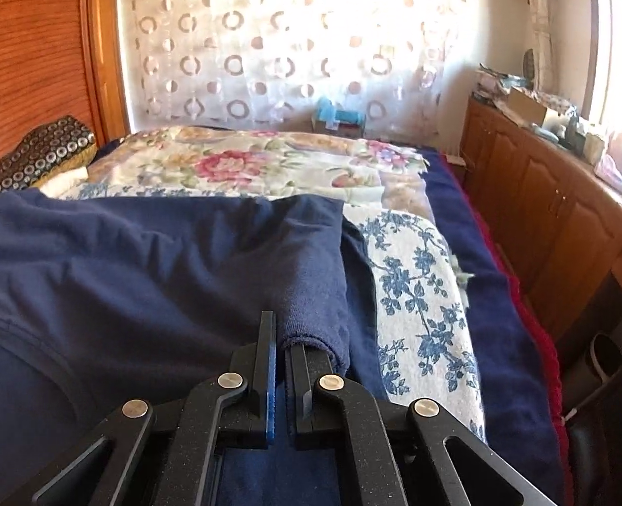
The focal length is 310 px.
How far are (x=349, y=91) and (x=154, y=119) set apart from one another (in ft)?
4.674

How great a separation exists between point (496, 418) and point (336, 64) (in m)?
1.924

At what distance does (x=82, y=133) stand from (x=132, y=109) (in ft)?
6.633

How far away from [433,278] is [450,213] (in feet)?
2.339

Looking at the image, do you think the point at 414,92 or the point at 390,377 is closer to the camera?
the point at 390,377

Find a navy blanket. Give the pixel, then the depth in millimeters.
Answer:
(499, 310), 590 millimeters

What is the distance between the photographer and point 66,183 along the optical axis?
35.1 centimetres

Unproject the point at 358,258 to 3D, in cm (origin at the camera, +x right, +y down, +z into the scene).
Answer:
(4.2, 0.5, 26.8)

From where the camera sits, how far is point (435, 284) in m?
0.264

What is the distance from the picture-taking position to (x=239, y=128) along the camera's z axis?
6.387 feet

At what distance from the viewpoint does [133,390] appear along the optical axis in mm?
132

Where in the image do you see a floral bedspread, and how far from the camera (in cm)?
(414, 270), 27.8 cm

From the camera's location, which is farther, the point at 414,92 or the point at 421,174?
the point at 414,92

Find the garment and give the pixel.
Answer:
[111, 270]

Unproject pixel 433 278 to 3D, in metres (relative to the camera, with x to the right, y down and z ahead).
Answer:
(0.114, 0.024, 0.270)

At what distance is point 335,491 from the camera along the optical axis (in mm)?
131

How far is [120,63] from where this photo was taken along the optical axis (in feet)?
5.226

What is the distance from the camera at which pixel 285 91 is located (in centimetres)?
178.3

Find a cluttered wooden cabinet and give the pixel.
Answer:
(549,190)

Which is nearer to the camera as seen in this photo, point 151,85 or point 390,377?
point 390,377

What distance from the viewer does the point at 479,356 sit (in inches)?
19.54

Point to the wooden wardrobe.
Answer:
[12,36]
